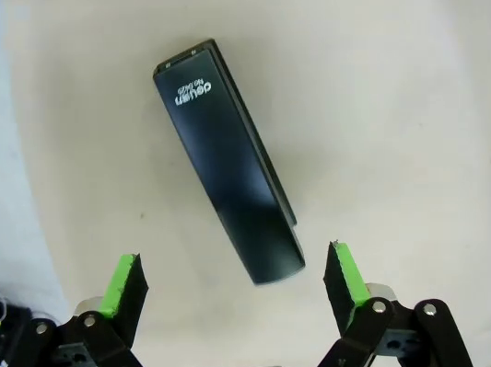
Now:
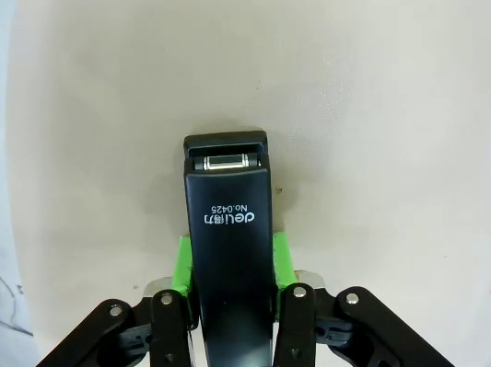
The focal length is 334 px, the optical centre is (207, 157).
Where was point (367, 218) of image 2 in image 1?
[328, 96]
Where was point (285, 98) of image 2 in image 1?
[221, 12]
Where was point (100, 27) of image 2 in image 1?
[76, 2]
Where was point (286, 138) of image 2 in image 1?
[233, 42]
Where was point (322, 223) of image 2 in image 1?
[290, 109]
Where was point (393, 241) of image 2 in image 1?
[364, 114]
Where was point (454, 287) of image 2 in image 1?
[451, 158]
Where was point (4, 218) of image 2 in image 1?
[45, 258]
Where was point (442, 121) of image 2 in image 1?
out of view
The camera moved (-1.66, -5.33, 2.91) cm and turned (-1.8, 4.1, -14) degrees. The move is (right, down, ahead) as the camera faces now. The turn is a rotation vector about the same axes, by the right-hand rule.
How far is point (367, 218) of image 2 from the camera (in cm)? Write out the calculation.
In image 1: (328, 96)
Lens distortion: too large to triangulate
Estimated depth ≈ 14.9 cm
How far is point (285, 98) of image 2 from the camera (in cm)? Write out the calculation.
In image 1: (221, 12)
Lens distortion: too large to triangulate
Estimated depth ≈ 12.9 cm
